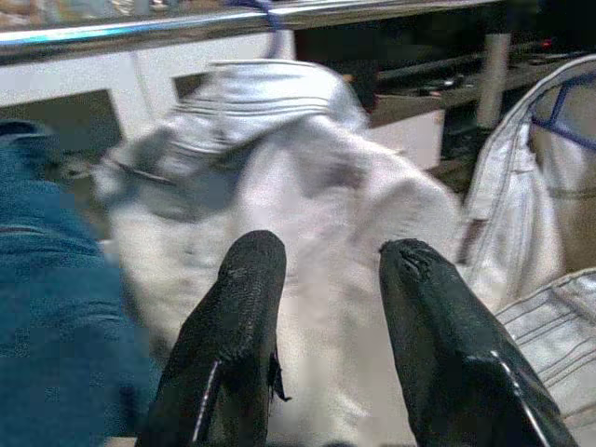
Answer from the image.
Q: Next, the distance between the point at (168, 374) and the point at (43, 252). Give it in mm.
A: I'd say 137 mm.
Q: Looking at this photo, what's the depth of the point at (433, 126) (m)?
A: I'd estimate 1.101 m.
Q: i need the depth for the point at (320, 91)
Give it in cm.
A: The camera is 25.9 cm from the point at (320, 91).
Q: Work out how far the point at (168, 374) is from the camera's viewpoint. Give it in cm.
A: That's 6.0 cm.
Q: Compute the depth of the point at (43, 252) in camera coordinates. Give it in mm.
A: Roughly 163 mm from the viewpoint.
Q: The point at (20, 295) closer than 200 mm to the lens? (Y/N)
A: Y
